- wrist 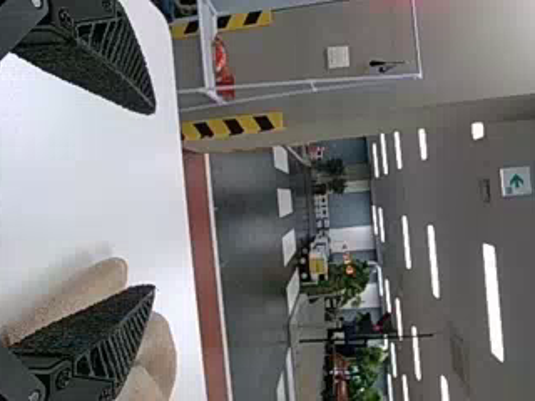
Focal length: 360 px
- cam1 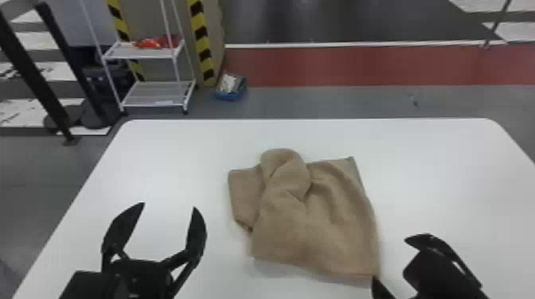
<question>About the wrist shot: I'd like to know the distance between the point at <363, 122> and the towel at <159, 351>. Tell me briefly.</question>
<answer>Somewhere around 2.13 meters.</answer>
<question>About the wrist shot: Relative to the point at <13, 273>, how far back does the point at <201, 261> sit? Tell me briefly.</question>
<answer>Depth difference is 2.57 meters.</answer>
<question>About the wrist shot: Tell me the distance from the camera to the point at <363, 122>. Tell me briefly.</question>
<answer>I'd say 2.32 meters.</answer>
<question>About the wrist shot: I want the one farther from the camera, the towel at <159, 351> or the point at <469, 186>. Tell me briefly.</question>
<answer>My answer is the point at <469, 186>.</answer>
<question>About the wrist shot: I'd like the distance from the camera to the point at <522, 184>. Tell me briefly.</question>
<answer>2.75 meters, roughly.</answer>
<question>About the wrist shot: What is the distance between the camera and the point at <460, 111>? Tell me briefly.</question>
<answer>The point at <460, 111> sits about 2.18 meters away.</answer>
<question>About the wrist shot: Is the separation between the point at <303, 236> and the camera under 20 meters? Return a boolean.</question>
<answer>true</answer>
